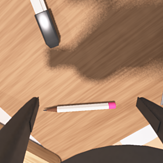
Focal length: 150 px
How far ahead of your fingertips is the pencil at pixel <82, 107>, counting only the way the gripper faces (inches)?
2.5 in
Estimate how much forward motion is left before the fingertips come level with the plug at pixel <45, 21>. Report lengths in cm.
5.6 cm
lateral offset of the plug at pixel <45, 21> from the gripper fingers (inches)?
left 1.5 in
